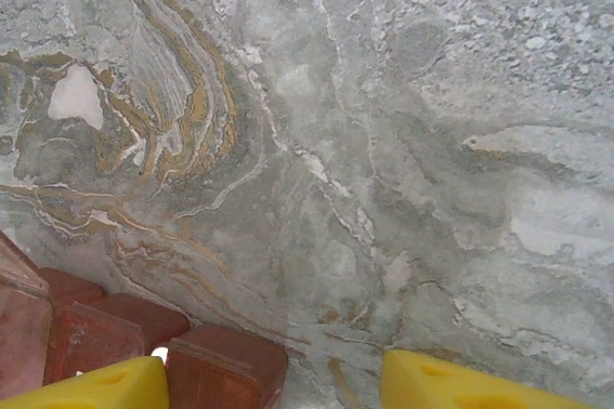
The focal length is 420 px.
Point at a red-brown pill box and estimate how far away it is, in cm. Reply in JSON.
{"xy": [105, 331], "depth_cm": 10.2}
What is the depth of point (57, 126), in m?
0.131
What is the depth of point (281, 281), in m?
0.108
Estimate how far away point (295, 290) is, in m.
0.107
